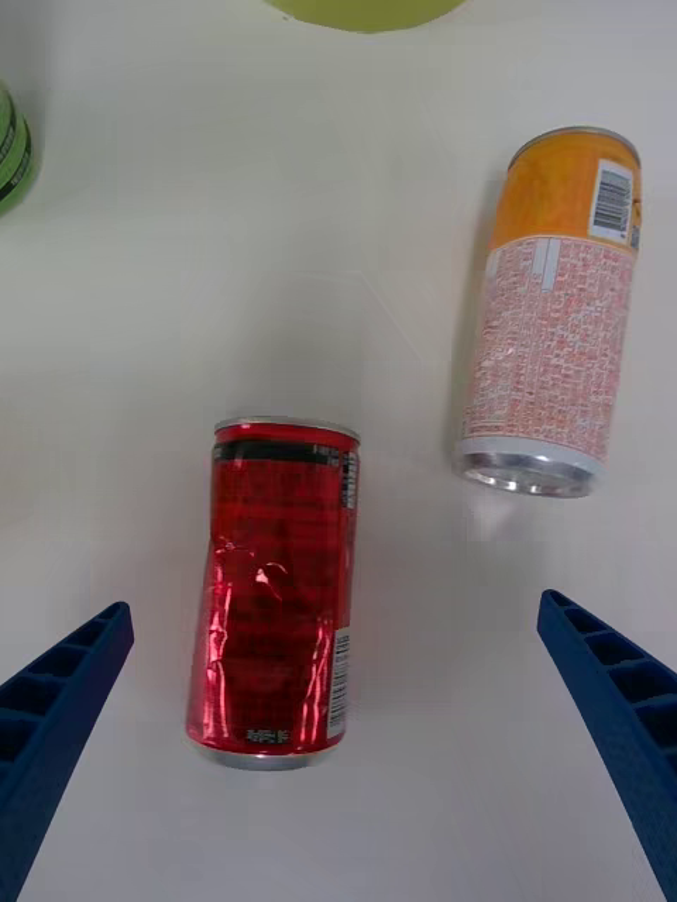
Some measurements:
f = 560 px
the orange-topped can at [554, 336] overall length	14 centimeters
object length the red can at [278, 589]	10 centimeters
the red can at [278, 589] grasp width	5 centimeters
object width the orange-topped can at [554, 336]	5 centimeters
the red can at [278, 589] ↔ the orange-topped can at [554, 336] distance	13 centimeters
